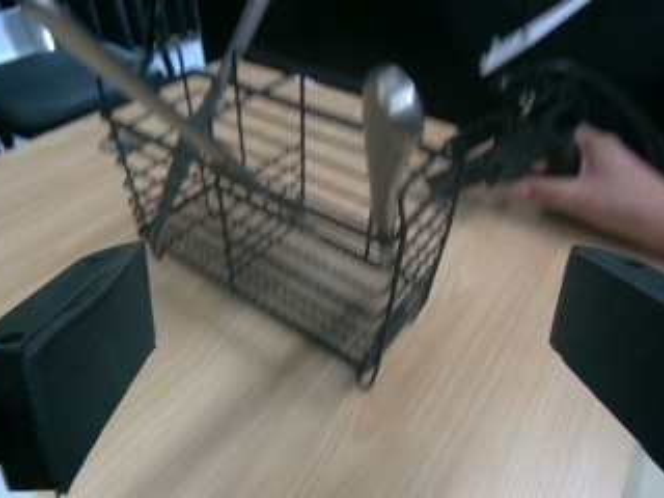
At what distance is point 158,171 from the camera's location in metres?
0.467

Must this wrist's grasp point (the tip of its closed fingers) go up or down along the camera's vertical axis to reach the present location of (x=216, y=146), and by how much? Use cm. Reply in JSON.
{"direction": "up", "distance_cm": 5.8}

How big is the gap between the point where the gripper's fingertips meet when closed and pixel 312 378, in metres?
0.190

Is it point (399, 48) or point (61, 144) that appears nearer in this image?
point (61, 144)

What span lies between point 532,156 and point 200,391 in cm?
30.7

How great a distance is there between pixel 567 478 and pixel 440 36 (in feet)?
4.044

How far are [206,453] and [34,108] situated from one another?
95.3 cm

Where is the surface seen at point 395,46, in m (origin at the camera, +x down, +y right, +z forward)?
(-0.605, 0.187, 1.354)

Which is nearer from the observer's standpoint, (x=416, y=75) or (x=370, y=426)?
(x=370, y=426)

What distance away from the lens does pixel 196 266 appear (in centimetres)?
35.7

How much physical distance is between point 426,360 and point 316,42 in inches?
58.37

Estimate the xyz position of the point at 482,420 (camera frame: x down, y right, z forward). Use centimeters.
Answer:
(10.2, 8.9, 27.1)

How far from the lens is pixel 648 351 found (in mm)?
75

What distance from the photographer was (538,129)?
14.11 inches

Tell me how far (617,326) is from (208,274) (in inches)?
12.15

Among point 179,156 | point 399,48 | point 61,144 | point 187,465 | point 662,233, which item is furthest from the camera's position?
point 399,48

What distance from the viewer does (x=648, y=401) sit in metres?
0.076

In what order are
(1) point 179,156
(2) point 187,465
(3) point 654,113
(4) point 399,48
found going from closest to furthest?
1. (2) point 187,465
2. (1) point 179,156
3. (3) point 654,113
4. (4) point 399,48

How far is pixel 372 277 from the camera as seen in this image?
351 mm

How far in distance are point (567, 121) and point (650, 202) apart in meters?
0.092

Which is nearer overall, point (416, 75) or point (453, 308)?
point (453, 308)

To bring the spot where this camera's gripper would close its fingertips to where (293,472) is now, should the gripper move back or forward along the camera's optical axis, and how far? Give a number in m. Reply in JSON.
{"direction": "forward", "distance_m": 0.131}

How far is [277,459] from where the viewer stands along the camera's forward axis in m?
0.249

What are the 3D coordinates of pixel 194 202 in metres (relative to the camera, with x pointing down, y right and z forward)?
(-0.044, -0.130, 0.419)

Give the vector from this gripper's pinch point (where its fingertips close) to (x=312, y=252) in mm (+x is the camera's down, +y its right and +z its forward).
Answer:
(-5, -21, 257)

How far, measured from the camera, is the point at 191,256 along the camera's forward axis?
0.368m

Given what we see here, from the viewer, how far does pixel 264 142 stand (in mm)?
512
